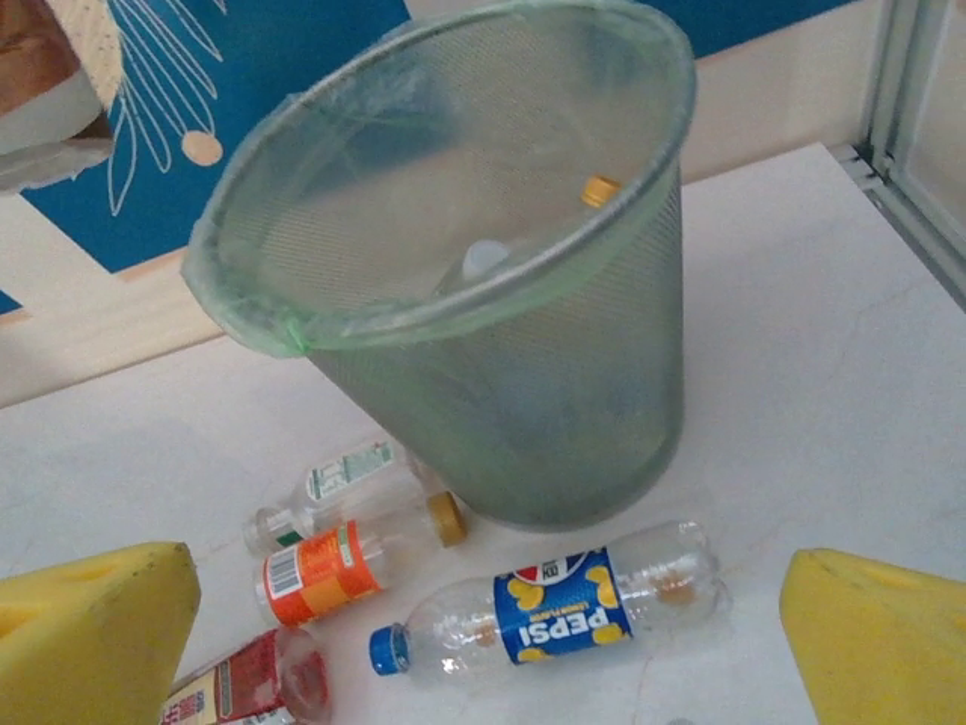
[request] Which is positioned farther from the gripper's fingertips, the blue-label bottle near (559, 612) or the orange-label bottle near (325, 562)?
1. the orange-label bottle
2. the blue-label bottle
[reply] 1
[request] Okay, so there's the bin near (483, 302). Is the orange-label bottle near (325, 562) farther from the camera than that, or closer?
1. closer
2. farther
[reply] 2
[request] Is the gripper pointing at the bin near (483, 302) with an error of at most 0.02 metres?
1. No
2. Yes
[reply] 2
